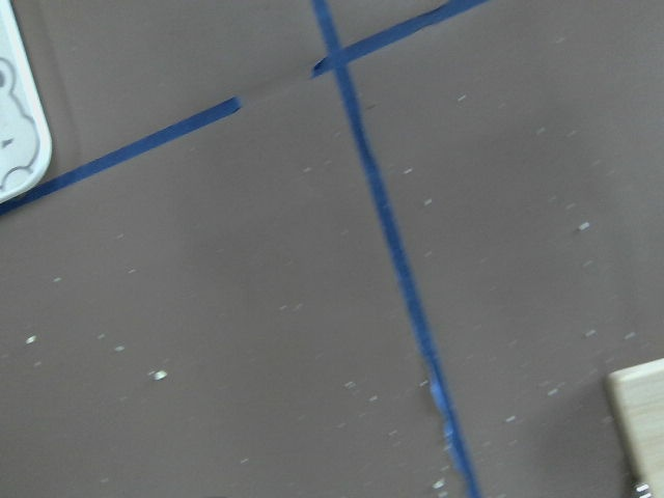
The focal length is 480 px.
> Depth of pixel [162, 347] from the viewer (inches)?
Estimated at 13.7 inches.
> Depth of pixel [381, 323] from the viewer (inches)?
Estimated at 12.3 inches.
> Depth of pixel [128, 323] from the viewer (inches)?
Estimated at 13.9 inches.
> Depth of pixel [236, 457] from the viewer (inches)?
Estimated at 13.3 inches.
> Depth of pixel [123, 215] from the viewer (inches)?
Estimated at 13.9 inches.
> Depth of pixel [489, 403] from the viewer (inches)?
Estimated at 11.8 inches.
